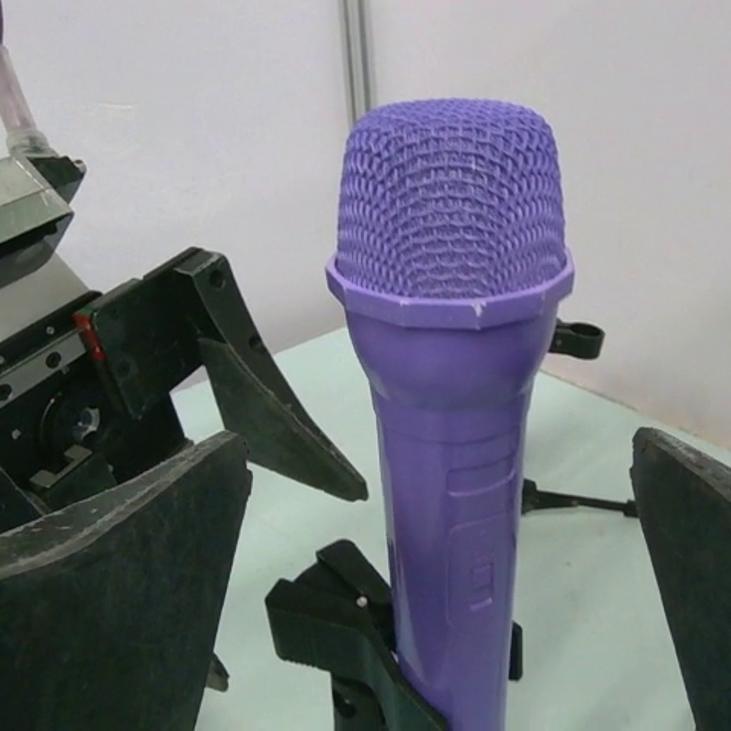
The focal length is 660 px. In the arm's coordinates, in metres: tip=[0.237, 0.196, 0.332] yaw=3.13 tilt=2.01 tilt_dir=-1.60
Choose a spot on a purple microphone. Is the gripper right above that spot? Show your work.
Purple microphone: at (451, 273)
Spot straight below the gripper: (448, 671)
Error right in the image ~ 0.004 m
Error up in the image ~ -0.019 m (measured parallel to the ground, though from here the point appears above the landing spot)
Image right, in the arm's axes = (cos(yaw), sin(yaw)) = (cos(3.13), sin(3.13)) = (-1.000, 0.012)
Image up, in the arm's axes = (-sin(yaw), cos(yaw)) = (-0.012, -1.000)
Move = error right * image right + error up * image up = 0.004 * (-1.000, 0.012) + (-0.019) * (-0.012, -1.000) = (-0.004, 0.019) m
Goal = tip + move = (0.237, 0.196) + (-0.004, 0.019) = (0.233, 0.215) m
Length of the move = sqrt((-0.004)**2 + 0.019**2) = 0.019 m
Lined up (within 0.02 m)? 0.019 < 0.02, so yes
